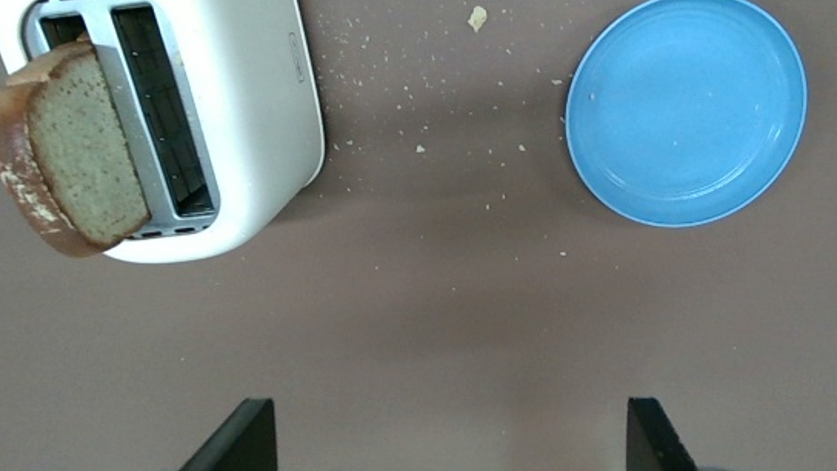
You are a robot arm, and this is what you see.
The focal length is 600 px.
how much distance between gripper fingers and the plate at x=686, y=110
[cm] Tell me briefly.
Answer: 40.5 centimeters in a straight line.
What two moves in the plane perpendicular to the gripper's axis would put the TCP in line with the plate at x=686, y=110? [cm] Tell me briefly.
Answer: Go 17.6 centimeters right and 9.6 centimeters up.
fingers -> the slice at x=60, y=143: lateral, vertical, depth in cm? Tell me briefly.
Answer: Head 21.1 centimeters left, 7.1 centimeters up and 14.5 centimeters forward.
